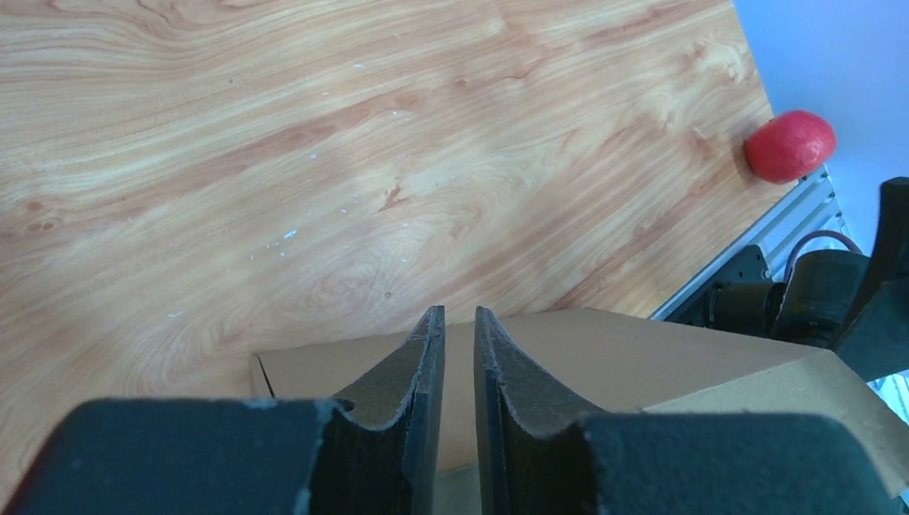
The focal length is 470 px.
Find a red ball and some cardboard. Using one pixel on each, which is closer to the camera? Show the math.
Red ball: at (790, 145), depth ≈ 48.6 cm
Cardboard: at (643, 355), depth ≈ 24.1 cm
Comparison: 24.1 < 48.6
Closer: cardboard
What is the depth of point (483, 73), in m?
0.373
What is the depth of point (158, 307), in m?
0.257
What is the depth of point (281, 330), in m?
0.287
